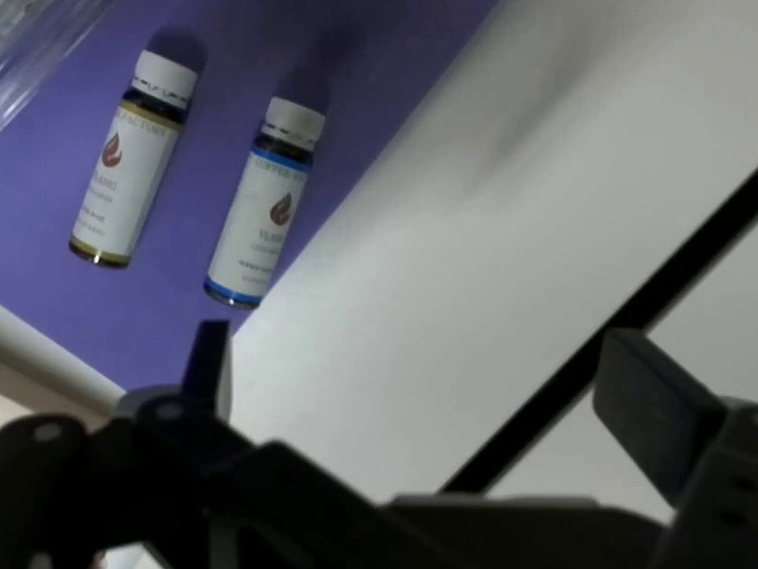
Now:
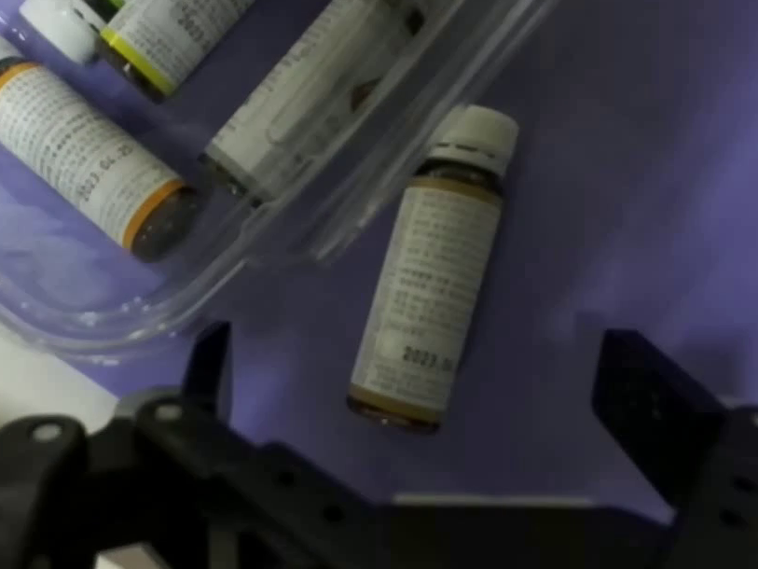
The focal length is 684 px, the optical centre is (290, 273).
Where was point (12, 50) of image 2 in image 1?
out of view
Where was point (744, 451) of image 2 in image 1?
on the gripper
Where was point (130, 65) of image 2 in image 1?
out of view
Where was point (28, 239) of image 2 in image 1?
out of view
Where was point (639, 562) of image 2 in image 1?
on the gripper
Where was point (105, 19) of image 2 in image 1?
out of view
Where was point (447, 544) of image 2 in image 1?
on the gripper
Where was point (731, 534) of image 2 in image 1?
on the gripper
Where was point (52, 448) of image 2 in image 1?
on the gripper
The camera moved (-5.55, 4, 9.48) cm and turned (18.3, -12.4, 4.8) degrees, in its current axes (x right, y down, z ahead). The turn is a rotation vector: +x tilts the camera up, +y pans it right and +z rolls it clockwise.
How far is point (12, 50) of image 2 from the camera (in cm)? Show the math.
Same point in image 1: out of view, so can't triangulate
Depth by eye: about 18.8 cm
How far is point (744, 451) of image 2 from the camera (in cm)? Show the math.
Same point in image 1: it moves with the camera, so can't triangulate
Depth by eye: about 10.0 cm
